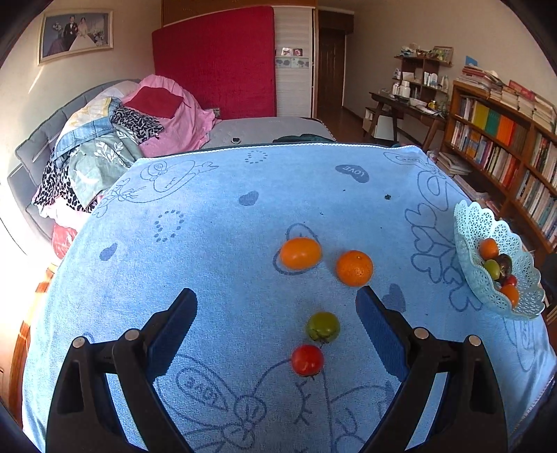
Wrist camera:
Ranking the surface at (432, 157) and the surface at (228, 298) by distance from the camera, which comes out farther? The surface at (432, 157)
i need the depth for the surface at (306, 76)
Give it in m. Roughly 2.63 metres
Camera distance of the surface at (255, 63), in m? Roughly 2.22 metres
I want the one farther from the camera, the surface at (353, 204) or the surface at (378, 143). The surface at (378, 143)
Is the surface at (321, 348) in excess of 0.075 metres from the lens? Yes
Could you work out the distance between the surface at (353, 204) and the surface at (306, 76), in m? Roughly 3.27 metres
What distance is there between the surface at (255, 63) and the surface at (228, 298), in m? Roughly 3.05 metres
